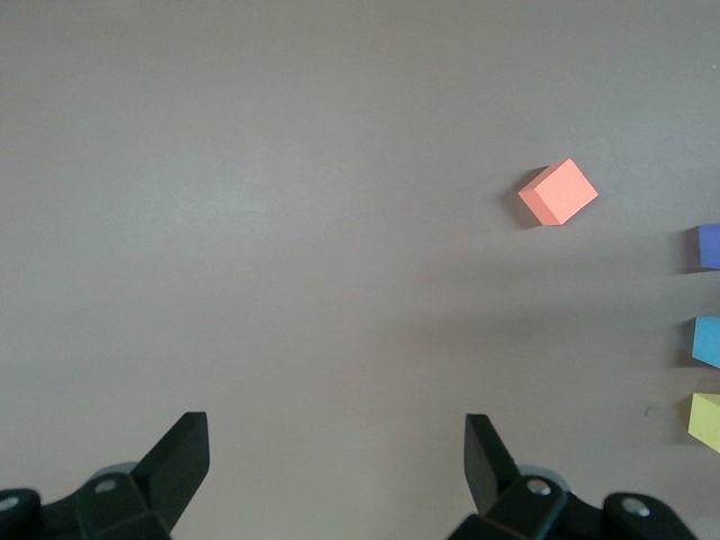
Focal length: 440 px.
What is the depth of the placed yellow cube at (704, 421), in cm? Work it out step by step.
Actual size: about 6.8 cm
Edges: (704, 394), (704, 442)
Apparent size = 442 - 394 = 48 px
Distance = focal length * actual size / apparent size = 440 * 6.8 / 48 = 62.3 cm
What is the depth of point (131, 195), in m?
0.63
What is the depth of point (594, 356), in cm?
64.0
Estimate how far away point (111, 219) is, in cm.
63.8
